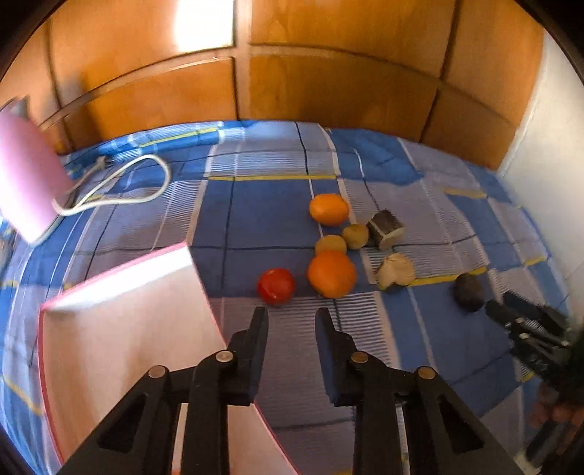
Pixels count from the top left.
**Could you estimate how far the red tomato is from the camera?
A. 0.766 m B. 0.078 m C. 0.357 m D. 0.167 m**
D. 0.167 m

**Give me the width of the red tomato, please.**
0.030 m

**At what distance from the camera does the pink-rimmed white tray appear?
A. 0.147 m B. 0.261 m**
A. 0.147 m

**How far apart are the red tomato at pixel (276, 286) and the pink-rimmed white tray at pixel (120, 322) in real space, point to point?
A. 0.142 m B. 0.036 m C. 0.090 m D. 0.057 m**
A. 0.142 m

